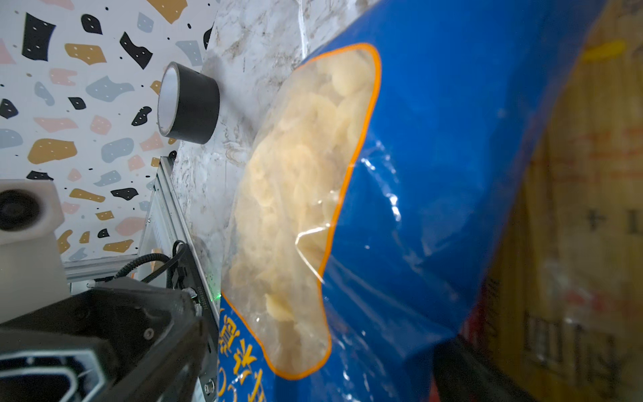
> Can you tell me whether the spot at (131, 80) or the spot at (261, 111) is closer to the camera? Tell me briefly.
That would be the spot at (261, 111).
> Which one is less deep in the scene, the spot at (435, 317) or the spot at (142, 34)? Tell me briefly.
The spot at (435, 317) is in front.
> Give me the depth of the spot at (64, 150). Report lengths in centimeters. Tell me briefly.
Roughly 38.4 cm from the viewpoint.
